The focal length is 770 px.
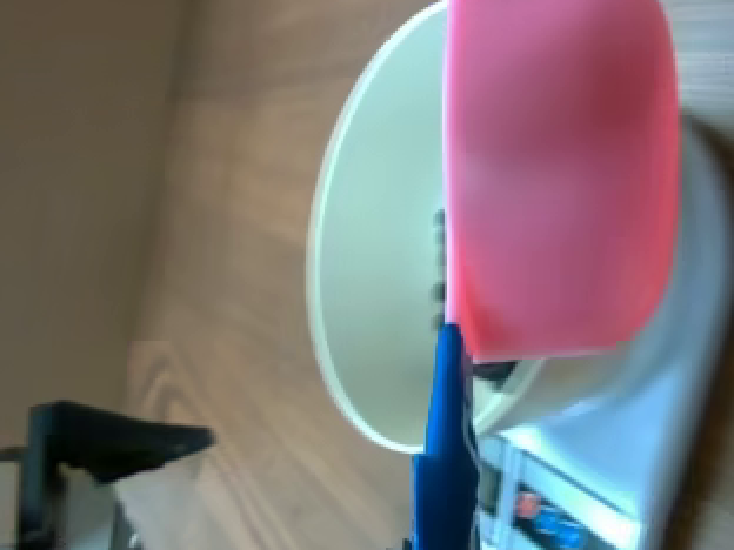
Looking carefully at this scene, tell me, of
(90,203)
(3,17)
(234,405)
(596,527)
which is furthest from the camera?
(90,203)

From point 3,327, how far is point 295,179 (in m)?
0.509

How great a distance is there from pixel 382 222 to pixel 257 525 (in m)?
0.366

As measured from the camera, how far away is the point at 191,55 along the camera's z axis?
0.937m

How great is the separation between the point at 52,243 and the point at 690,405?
849 millimetres

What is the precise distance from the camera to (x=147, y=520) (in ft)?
2.944

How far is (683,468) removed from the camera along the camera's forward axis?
0.283 m

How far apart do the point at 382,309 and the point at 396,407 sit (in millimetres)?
57

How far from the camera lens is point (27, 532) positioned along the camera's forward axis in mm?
358

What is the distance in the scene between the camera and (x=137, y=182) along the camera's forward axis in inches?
38.76

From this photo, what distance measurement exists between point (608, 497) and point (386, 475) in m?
0.201

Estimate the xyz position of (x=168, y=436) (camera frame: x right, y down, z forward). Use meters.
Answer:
(-0.102, 0.084, 0.407)

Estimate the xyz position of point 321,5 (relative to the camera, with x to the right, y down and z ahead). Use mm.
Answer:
(-35, -217, 637)

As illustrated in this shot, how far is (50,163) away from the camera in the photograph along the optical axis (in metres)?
0.939

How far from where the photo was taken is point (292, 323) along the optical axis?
0.613 metres

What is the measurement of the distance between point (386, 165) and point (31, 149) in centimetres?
69.9

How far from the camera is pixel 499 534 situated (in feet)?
1.137

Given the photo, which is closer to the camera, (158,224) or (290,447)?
(290,447)

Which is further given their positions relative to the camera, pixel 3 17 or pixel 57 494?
pixel 3 17

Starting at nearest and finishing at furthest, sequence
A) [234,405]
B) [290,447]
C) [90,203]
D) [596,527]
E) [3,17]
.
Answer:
[596,527] < [290,447] < [234,405] < [3,17] < [90,203]

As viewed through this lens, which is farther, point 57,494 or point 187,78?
point 187,78

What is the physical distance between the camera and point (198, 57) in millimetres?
916

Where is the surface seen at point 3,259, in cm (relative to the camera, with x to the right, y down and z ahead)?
(-41.8, -1.6, 94.1)
